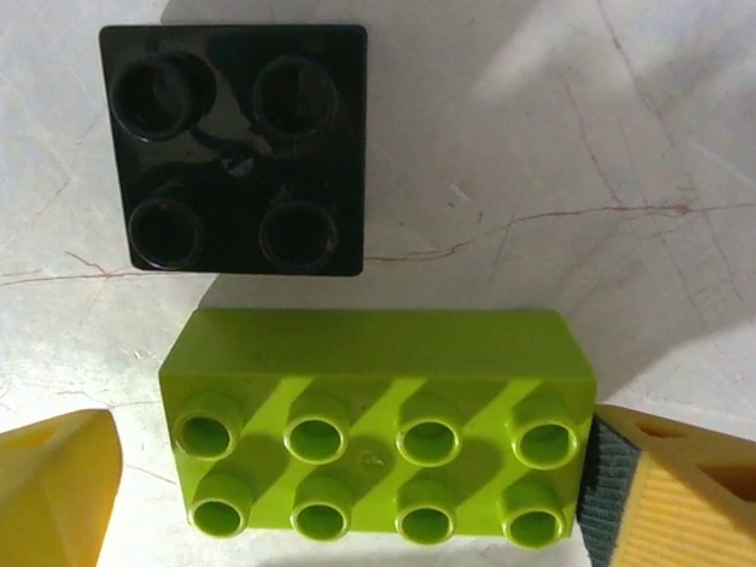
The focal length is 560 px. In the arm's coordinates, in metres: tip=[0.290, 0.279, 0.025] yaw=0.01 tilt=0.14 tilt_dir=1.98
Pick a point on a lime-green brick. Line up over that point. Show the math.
Lime-green brick: pixel (377, 375)
Where the gripper would land: (343, 438)
Offset right in the image ≈ 0.005 m
Offset up in the image ≈ 0.017 m
Image right, in the arm's axes = (cos(yaw), sin(yaw)) = (cos(0.01), sin(0.01)) = (1.000, 0.010)
Image up, in the arm's axes = (-sin(yaw), cos(yaw)) = (-0.010, 1.000)
Move = offset right × image right + offset up × image up = 0.005 × (1.000, 0.010) + 0.017 × (-0.010, 1.000) = (0.005, 0.017) m
Goal = tip + move = (0.290, 0.279) + (0.005, 0.017) = (0.295, 0.296) m
Distance to move = √(0.005² + 0.017²) = 0.018 m
Lined up already (within 0.02 m)? 0.018 < 0.02, so yes
